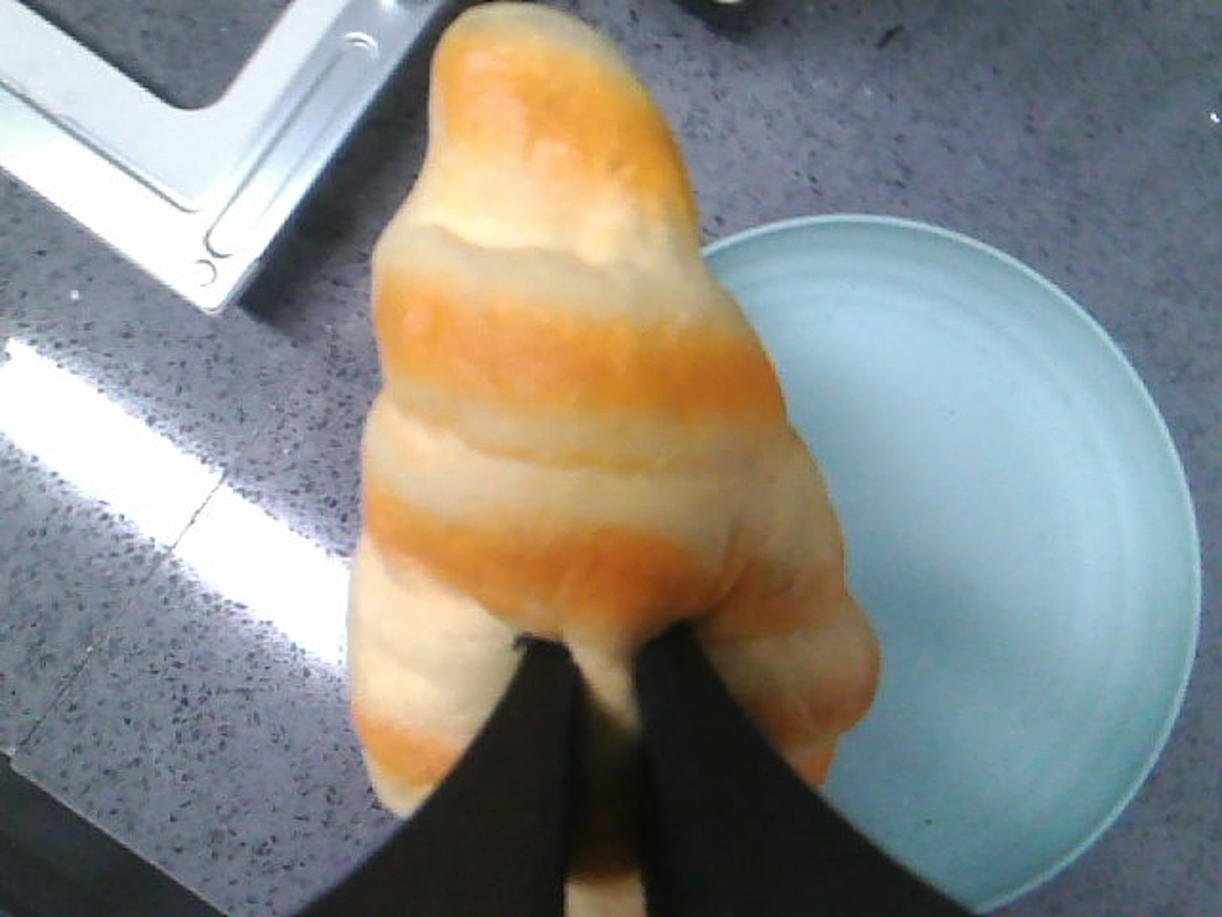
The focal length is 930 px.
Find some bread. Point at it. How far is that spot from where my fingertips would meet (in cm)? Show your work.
Where the fingertips would meet: at (624, 692), depth ≈ 11.7 cm
Bread: at (592, 476), depth ≈ 10.2 cm
Forward = object depth − fingertip depth = 10.2 − 11.7 = -1.5 cm
Right of the fingertips ≈ -0.4 cm
Down from the fingertips ≈ -2.8 cm
Straight-line distance = √(forward² + right² + down²) = √((-1.5)² + (-0.4)² + (-2.8)²) = 3.2 cm
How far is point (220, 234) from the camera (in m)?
0.251
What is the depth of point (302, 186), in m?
0.255
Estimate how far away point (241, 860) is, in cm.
26.5
